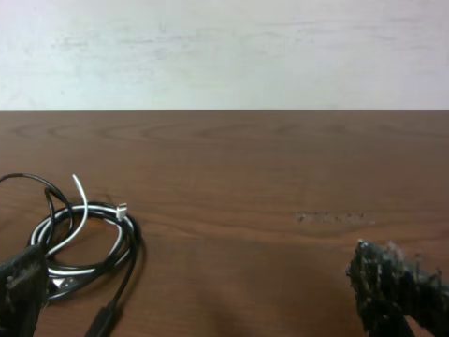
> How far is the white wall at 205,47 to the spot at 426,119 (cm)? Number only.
39.1
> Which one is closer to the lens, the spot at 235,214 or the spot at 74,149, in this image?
spot at 235,214
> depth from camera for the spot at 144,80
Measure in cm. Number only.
58.6
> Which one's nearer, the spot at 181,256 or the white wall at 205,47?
spot at 181,256
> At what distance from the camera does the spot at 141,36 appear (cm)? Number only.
54.1
